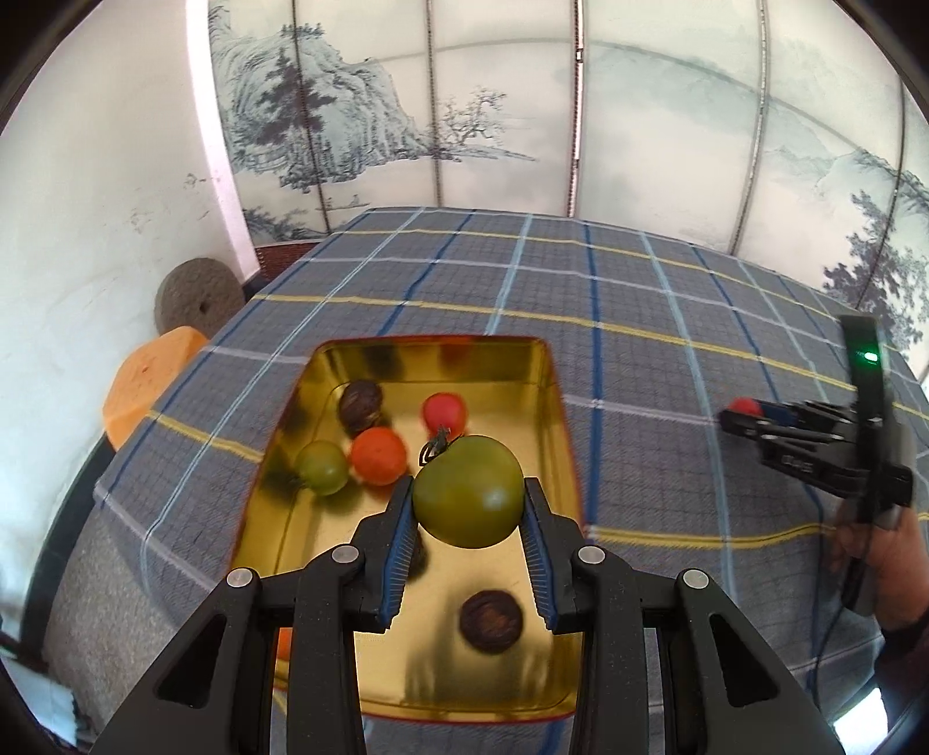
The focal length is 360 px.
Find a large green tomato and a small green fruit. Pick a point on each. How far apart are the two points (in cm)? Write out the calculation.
Large green tomato: pixel (467, 494), depth ≈ 9.7 cm
Small green fruit: pixel (322, 466), depth ≈ 20.6 cm
Difference across the image ≈ 9.1 cm
Depth difference = 20.6 - 9.7 = 10.9 cm
Distance = √(difference across the image² + depth difference²) = √(9.1² + 10.9²) = 14.2 cm
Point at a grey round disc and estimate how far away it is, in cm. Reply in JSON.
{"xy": [197, 297], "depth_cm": 118.0}
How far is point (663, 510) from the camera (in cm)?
20.4
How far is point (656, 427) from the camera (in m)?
0.253
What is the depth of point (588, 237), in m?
0.514
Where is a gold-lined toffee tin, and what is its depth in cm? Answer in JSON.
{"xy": [557, 407], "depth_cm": 21.7}
